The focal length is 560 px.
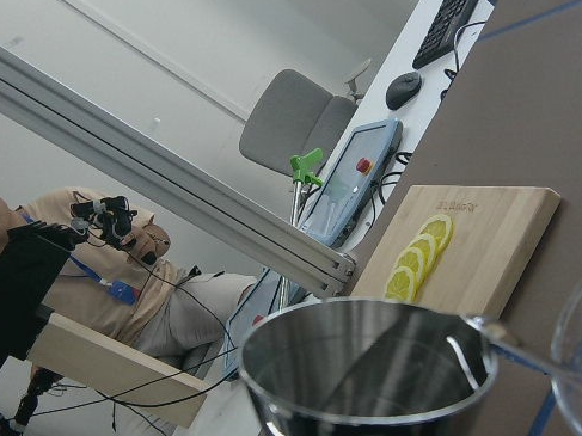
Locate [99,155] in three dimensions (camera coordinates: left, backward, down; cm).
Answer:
(21.5, -63.6, -7.0)

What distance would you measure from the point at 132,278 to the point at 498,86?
4.375 ft

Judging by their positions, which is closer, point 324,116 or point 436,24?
point 436,24

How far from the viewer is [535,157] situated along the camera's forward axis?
0.526 metres

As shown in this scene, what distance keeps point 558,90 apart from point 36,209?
156.4 centimetres

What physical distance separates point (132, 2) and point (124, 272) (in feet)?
4.584

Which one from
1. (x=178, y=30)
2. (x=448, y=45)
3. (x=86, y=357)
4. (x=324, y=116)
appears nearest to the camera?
(x=448, y=45)

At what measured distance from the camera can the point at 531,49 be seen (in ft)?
2.115

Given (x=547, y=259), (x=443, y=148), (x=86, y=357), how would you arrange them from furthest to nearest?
1. (x=86, y=357)
2. (x=443, y=148)
3. (x=547, y=259)

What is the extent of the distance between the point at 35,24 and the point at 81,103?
208.9 centimetres

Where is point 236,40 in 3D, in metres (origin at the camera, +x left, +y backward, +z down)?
(0.259, -2.665, -0.845)

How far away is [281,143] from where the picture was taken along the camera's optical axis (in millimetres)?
2257

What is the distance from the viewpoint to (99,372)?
125.5 cm

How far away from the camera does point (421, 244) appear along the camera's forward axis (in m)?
0.570

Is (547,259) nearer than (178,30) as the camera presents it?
Yes

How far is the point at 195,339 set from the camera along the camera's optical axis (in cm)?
164.9

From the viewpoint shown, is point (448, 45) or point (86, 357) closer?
point (448, 45)

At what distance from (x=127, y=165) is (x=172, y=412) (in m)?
0.833

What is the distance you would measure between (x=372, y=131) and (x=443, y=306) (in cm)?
74.7

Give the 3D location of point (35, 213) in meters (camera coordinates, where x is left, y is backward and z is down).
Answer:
(0.770, -1.709, -0.014)

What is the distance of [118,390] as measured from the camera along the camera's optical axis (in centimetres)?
126.7

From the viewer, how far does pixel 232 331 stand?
4.314ft

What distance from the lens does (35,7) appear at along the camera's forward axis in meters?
2.402
